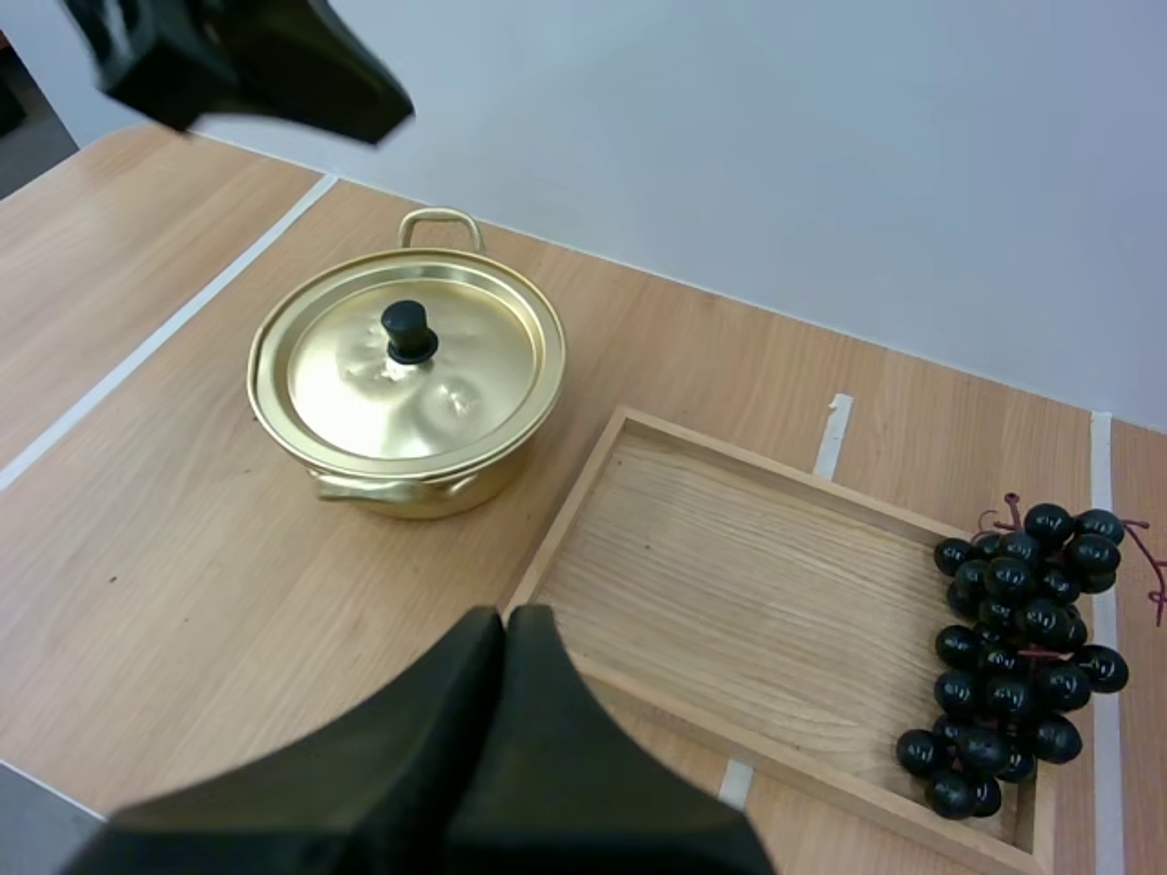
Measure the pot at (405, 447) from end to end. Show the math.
Real size ≈ 16.6 cm
Edge pixels: (328, 272), (507, 484)
Apparent size = √((507 − 328)² + (484 − 272)²) = 277 px
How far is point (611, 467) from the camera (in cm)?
42.5
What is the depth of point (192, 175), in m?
0.60
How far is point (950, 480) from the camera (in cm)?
43.8
